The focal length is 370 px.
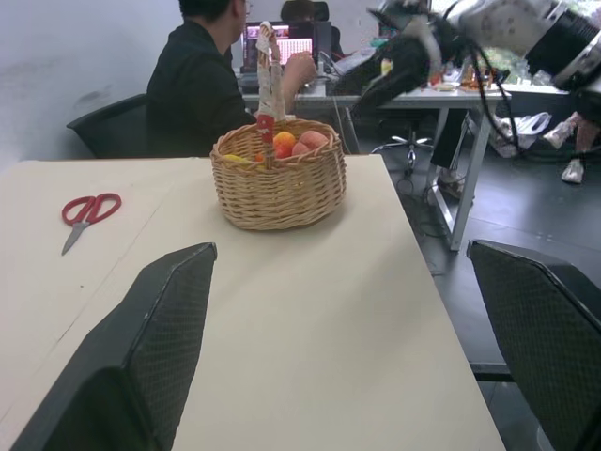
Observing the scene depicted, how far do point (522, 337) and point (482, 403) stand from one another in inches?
10.58

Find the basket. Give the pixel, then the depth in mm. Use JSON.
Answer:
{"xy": [277, 193], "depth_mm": 490}

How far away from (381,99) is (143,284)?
1.161 feet

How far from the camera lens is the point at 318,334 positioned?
0.37 meters

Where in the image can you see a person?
(202, 89)

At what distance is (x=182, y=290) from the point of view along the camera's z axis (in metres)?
0.08

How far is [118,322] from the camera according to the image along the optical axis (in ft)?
0.21

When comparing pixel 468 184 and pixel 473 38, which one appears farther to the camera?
pixel 468 184

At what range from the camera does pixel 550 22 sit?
322 mm

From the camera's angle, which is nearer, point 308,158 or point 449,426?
point 449,426

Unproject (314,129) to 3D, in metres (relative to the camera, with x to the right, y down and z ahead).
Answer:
(0.026, -0.164, 0.606)

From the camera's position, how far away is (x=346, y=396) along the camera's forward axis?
31.1 centimetres

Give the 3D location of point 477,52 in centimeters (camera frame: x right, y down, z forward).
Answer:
(17.8, -17.6, 36.1)

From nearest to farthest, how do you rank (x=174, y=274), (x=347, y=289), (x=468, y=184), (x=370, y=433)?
(x=174, y=274)
(x=370, y=433)
(x=347, y=289)
(x=468, y=184)

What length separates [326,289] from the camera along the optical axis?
42.3 cm

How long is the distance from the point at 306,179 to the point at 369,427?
1.006ft

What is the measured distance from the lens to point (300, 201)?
0.50m

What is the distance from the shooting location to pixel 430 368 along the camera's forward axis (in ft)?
1.08

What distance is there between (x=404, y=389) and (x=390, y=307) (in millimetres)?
96
